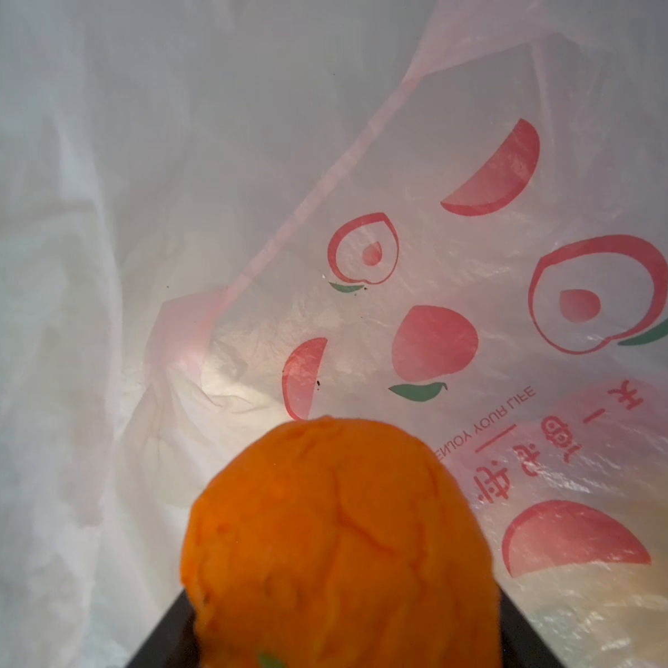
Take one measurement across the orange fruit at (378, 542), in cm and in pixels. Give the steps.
Real size: about 5.9 cm
Opposite edges: (183, 542), (487, 542)
Apparent size = 487 - 183 = 304 px
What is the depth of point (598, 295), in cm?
25.1
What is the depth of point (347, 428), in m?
0.080
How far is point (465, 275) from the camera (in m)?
0.267
